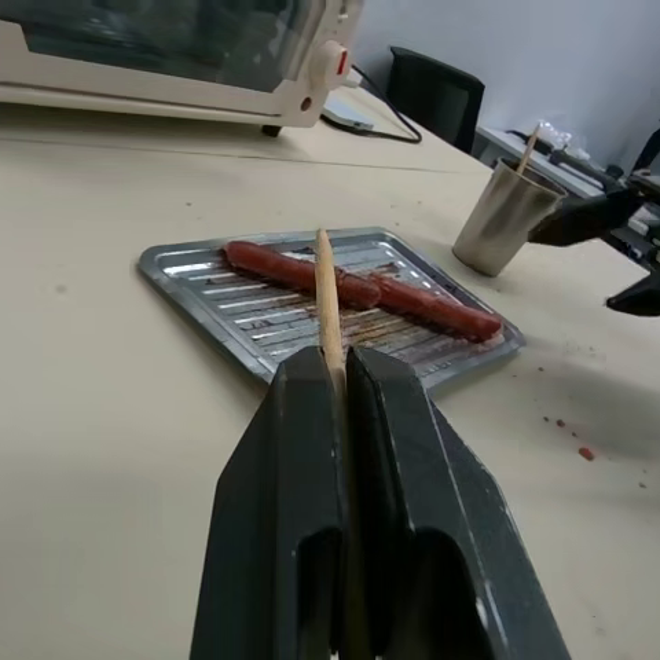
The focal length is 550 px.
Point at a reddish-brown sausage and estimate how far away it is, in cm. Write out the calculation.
Position in the image: (403, 299)
Edge pixels: (381, 290), (497, 332)
Size in the image = √((497 − 381)² + (332 − 290)²) = 123 px
True size ≈ 7.9 cm
Depth = focal length × true size ÷ size in the image = 550 × 7.9 ÷ 123 = 35.3 cm
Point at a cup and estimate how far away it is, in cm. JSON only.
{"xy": [513, 205], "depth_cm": 43.1}
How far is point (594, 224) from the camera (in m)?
0.39
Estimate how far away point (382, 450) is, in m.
0.07
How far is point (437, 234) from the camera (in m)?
0.50
